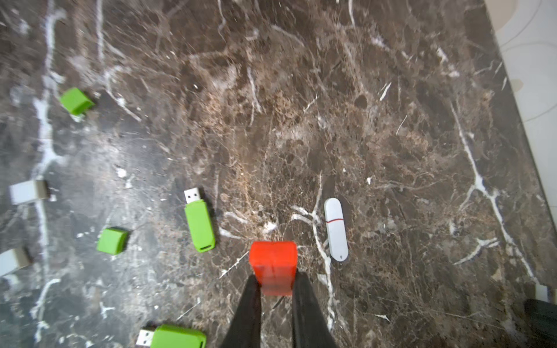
If the camera were pointing due south, would the rounded white drive at pixel column 333, row 209 be west or east of the green USB drive at pixel column 198, row 218? Answer: west
If the lens is focused on the red drive at pixel column 273, row 256, should I tell the photographer to turn the focus farther or nearer to sharpen the rounded white drive at pixel column 333, row 209? Answer: farther
Under the rule 'ignore the red drive at pixel column 273, row 256 unless it is the farther of it and the rounded white drive at pixel column 333, row 209 from the lens', is the red drive at pixel column 273, row 256 ignored? Answer: yes
